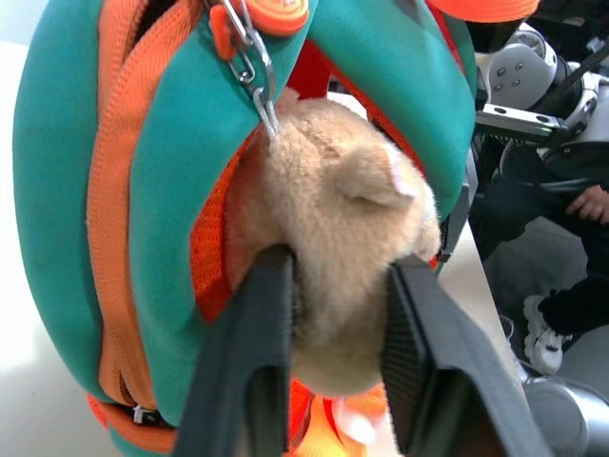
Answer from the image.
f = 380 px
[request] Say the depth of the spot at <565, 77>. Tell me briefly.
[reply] I'd estimate 23.0cm.
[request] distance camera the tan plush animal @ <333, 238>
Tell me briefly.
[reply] Roughly 7.8cm from the viewpoint.
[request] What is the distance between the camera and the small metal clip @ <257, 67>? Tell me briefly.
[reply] Roughly 8.0cm from the viewpoint.
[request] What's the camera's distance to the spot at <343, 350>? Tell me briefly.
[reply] Maybe 8.5cm.
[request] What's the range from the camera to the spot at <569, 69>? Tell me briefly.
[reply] Looks like 24.0cm.
